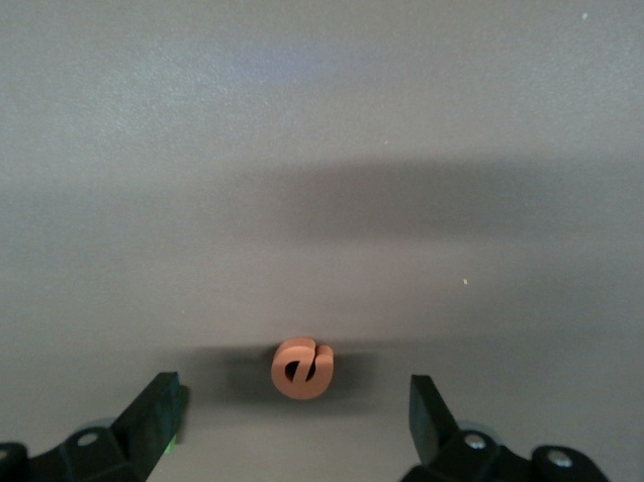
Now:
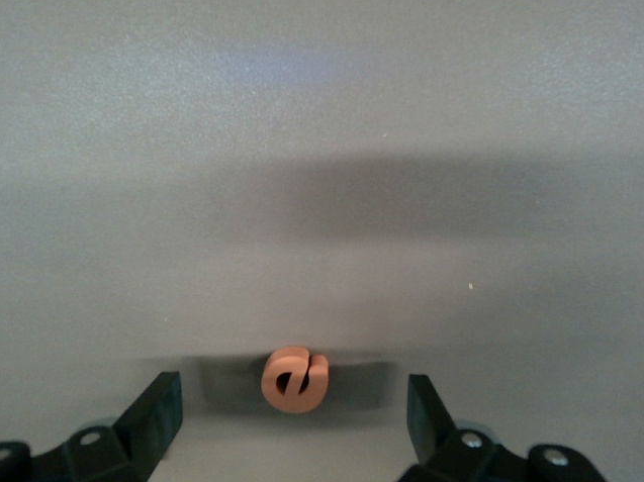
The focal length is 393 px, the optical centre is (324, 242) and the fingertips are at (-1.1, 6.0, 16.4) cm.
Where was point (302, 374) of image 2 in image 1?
[309, 363]
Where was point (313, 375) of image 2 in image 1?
[320, 364]
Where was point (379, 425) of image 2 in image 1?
[382, 410]
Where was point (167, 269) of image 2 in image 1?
[184, 265]
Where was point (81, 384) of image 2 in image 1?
[101, 372]
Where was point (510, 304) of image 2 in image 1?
[501, 298]
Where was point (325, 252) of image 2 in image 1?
[330, 249]
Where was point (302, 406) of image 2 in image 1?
[309, 393]
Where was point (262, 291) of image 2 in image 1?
[272, 286]
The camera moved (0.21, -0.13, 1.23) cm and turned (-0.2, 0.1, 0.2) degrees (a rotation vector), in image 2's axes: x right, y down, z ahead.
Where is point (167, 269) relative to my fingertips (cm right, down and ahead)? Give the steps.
In image 1: (184, 265)
Lens distortion: small, but the point shifts too little to triangulate reliably
Depth ≈ 14.8 cm
Right of the camera = (x - centre x) * depth / focal length = (167 - 324) * 14.8 / 393 = -5.9 cm
Down from the camera = (y - centre y) * depth / focal length = (269 - 242) * 14.8 / 393 = 1.0 cm
From the fingertips = (right, down, depth) - fingertips = (-5.9, 1.0, 14.8) - (-1.1, 6.0, 16.4) = (-4.8, -5.0, -1.6) cm
Is that point where the fingertips would close? no
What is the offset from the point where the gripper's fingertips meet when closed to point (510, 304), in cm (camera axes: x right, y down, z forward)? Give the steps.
In image 1: (501, 298)
Lens distortion: small, but the point shifts too little to triangulate reliably
Depth ≈ 15.0 cm
Right of the camera = (x - centre x) * depth / focal length = (510 - 324) * 15.0 / 393 = 7.1 cm
Down from the camera = (y - centre y) * depth / focal length = (304 - 242) * 15.0 / 393 = 2.4 cm
From the fingertips = (right, down, depth) - fingertips = (7.1, 2.4, 15.0) - (-1.1, 6.0, 16.4) = (8.2, -3.6, -1.4) cm
Is that point where the fingertips would close? no
